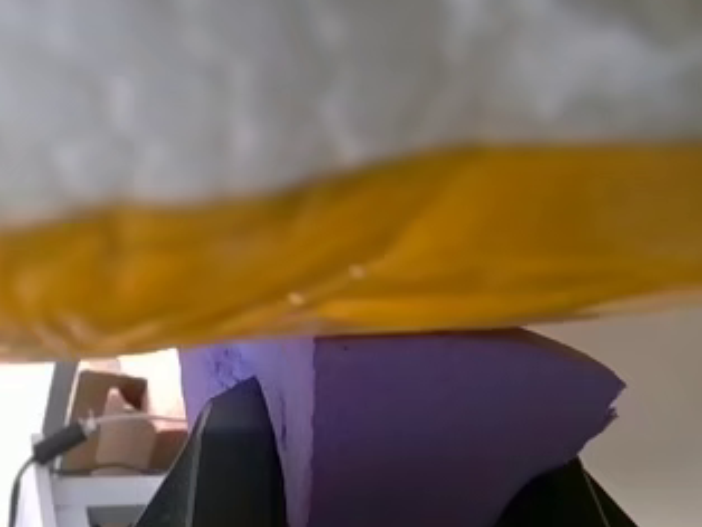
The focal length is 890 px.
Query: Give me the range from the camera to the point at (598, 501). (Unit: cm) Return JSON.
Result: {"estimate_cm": 7.0}
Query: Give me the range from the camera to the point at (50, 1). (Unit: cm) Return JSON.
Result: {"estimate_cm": 4.6}
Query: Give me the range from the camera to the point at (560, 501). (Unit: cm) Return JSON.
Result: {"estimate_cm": 6.9}
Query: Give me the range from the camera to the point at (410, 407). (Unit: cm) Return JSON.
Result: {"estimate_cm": 6.2}
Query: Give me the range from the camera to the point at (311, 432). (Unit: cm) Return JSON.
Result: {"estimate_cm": 6.1}
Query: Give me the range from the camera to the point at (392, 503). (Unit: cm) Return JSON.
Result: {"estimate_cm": 6.6}
